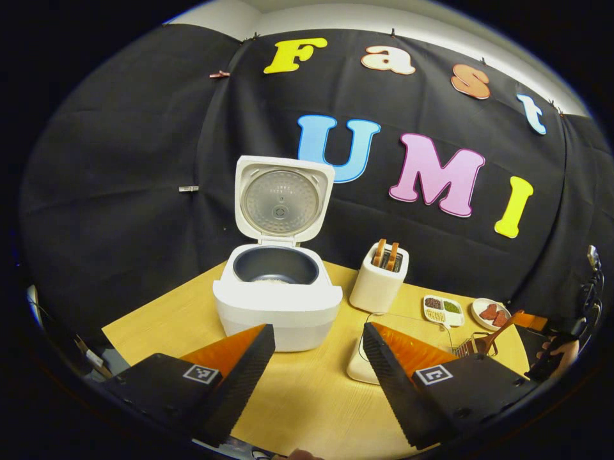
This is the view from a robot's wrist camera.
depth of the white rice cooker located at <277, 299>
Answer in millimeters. It's 290 mm away.
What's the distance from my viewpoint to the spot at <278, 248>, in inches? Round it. I'd estimate 21 in.
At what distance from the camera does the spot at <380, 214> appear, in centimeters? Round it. Somewhere near 75 cm.
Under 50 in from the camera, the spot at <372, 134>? yes
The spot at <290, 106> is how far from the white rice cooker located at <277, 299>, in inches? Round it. They're about 32 in apart.
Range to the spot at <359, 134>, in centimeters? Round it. Its depth is about 68 cm.
